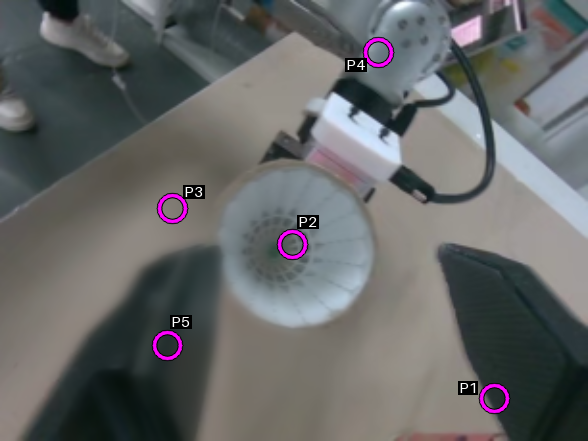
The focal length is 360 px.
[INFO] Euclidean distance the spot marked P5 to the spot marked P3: 22.1 cm
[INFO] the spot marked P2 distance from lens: 17.1 cm
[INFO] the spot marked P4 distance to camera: 22.4 cm
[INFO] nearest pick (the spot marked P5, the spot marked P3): the spot marked P5
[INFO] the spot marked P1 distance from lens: 7.4 cm
